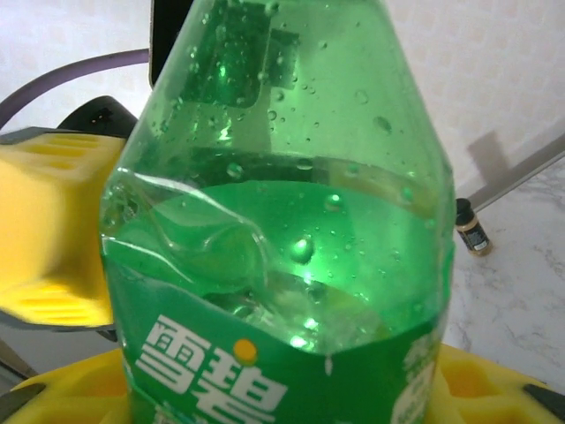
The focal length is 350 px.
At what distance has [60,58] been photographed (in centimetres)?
55.0

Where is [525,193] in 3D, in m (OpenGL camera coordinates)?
(0.442, 0.040, -0.624)

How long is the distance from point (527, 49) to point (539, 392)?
0.764 m

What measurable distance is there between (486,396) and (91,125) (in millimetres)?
210

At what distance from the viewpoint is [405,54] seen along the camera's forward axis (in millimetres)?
602

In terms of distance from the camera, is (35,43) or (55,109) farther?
(55,109)

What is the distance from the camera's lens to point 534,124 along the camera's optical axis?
0.686 m

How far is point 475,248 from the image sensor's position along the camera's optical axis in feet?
1.879

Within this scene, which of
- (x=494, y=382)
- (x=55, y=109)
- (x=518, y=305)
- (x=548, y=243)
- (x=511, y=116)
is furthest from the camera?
(x=511, y=116)

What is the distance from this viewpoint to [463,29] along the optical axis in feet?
1.957

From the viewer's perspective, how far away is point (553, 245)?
51.8 cm

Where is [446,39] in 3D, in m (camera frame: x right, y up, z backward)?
(0.285, 0.305, -0.599)

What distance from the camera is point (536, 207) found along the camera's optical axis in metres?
0.588

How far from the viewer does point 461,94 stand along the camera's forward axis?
64.3cm

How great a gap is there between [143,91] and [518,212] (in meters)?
0.678

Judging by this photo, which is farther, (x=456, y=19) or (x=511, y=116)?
(x=511, y=116)

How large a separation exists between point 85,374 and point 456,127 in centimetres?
73.6

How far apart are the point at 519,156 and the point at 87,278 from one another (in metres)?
0.845

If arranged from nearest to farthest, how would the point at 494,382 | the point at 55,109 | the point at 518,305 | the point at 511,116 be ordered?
the point at 494,382
the point at 518,305
the point at 55,109
the point at 511,116

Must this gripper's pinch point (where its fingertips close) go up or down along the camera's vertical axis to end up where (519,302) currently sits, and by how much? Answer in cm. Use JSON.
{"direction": "down", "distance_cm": 8.7}

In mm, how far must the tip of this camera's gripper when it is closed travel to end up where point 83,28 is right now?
632

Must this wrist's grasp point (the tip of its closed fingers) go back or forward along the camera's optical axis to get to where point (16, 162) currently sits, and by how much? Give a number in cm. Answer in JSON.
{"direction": "back", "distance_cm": 2.7}

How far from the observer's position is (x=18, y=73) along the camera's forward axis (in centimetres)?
55.6

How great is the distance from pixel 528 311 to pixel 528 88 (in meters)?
0.436

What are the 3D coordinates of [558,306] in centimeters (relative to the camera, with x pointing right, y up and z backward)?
(36.0, -12.0, -44.8)

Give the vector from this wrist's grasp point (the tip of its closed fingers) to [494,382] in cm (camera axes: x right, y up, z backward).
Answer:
(4.0, 0.4, 2.8)

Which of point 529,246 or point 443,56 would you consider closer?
point 529,246
